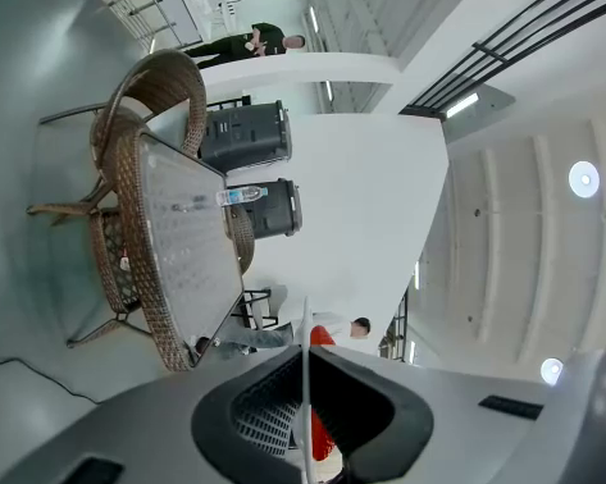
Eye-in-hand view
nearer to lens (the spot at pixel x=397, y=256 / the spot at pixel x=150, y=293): The spot at pixel x=150, y=293.
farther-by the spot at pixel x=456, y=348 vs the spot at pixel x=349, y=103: 1.61 metres.
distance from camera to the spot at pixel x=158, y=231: 0.39 metres.
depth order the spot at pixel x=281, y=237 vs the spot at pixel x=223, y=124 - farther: The spot at pixel x=281, y=237.
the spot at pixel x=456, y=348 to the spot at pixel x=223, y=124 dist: 8.20 metres.
